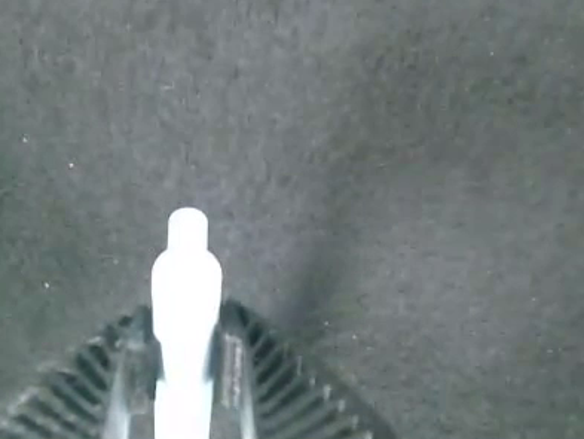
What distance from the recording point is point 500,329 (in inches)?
7.01

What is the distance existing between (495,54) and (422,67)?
0.053 feet

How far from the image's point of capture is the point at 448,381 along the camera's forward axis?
0.183 metres

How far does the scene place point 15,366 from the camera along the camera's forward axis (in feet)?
0.583

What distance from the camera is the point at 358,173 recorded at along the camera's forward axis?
164mm

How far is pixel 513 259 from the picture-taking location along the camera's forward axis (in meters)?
0.172

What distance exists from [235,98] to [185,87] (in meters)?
0.012

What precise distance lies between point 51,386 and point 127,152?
7.2cm

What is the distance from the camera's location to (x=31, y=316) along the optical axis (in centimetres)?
17.3

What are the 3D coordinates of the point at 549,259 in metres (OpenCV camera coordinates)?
(0.064, 0.010, 0.172)

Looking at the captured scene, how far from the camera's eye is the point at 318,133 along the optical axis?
0.160 metres

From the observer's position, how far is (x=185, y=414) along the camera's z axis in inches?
5.29

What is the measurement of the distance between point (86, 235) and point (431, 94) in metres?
0.090

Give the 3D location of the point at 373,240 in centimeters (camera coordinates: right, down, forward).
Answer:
(2.0, 0.5, 16.9)

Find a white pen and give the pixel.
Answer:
(185, 270)
